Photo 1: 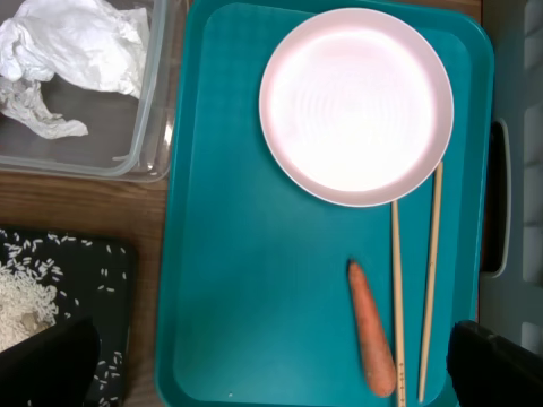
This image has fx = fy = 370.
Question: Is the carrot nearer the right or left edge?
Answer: Right.

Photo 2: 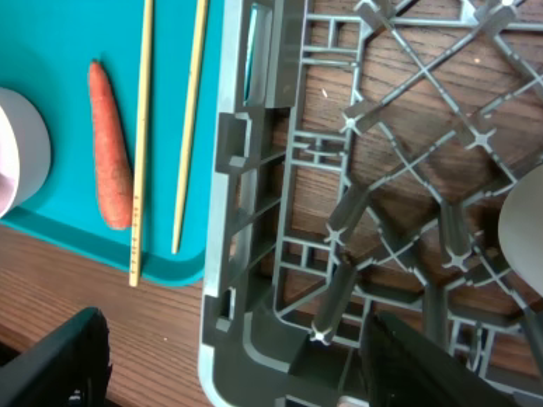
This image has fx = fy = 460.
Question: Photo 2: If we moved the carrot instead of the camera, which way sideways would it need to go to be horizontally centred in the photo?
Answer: Right.

